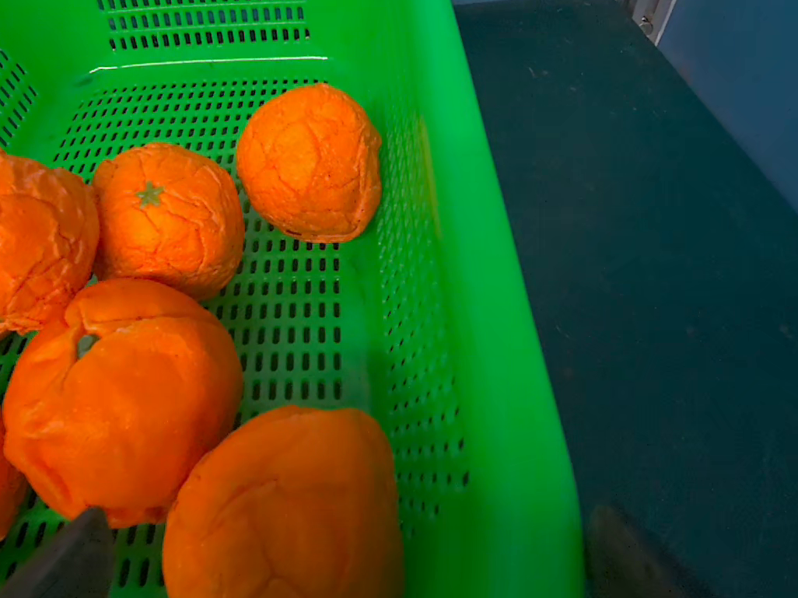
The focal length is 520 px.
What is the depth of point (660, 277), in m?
0.25
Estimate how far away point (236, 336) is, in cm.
23.0
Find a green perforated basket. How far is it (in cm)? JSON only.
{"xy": [90, 23], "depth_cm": 31.9}
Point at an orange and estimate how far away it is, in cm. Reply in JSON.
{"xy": [282, 557], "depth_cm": 12.1}
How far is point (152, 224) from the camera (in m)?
0.20
